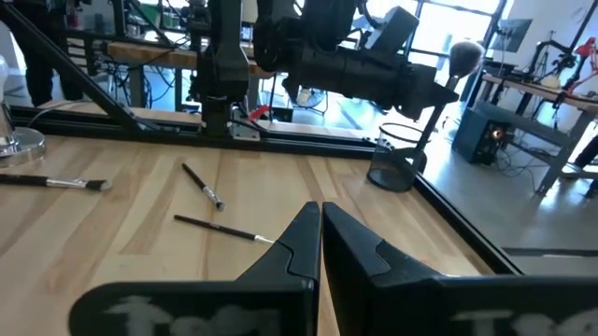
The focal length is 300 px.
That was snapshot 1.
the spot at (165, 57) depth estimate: 1.4 metres
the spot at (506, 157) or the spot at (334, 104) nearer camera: the spot at (506, 157)
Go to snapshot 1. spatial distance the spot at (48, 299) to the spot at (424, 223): 0.4 metres
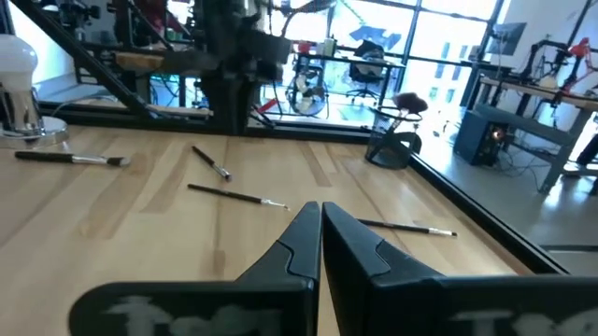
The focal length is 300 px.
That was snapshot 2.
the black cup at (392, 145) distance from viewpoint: 0.6 metres
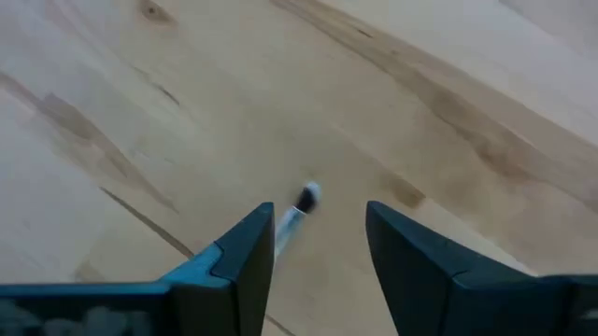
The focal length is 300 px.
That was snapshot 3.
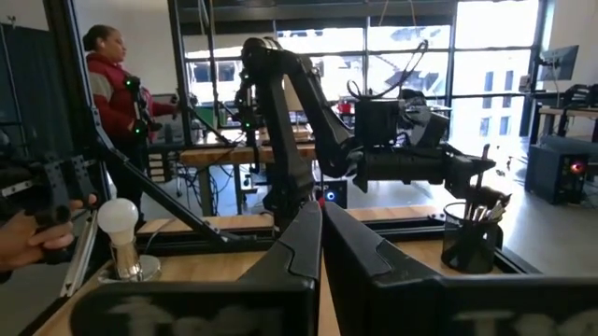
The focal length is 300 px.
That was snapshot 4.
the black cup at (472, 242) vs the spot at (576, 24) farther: the spot at (576, 24)
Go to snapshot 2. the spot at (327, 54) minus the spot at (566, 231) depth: 1.8 metres
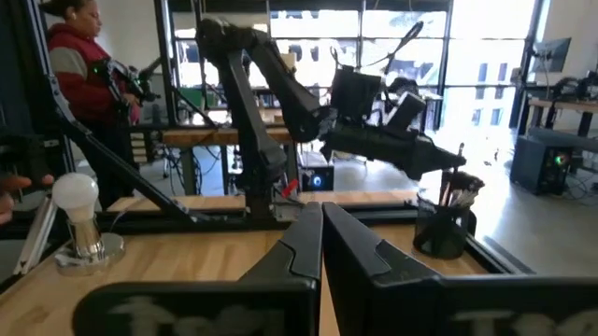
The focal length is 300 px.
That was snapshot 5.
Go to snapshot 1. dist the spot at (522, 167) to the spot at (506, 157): 0.2 metres
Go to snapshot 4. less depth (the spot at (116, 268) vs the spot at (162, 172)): the spot at (116, 268)
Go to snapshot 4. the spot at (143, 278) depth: 0.5 metres
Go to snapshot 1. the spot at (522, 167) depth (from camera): 3.0 metres
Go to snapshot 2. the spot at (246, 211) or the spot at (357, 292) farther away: the spot at (246, 211)
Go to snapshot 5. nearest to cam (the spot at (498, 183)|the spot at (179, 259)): the spot at (179, 259)
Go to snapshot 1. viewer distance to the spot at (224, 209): 0.4 metres
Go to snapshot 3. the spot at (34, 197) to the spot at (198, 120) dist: 0.1 metres
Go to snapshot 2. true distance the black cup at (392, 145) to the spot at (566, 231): 2.4 metres
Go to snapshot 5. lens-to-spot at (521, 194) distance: 2.8 metres
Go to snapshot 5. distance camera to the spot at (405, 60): 4.2 metres
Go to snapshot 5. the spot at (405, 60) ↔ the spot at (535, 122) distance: 1.7 metres
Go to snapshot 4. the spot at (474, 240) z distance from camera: 0.5 metres
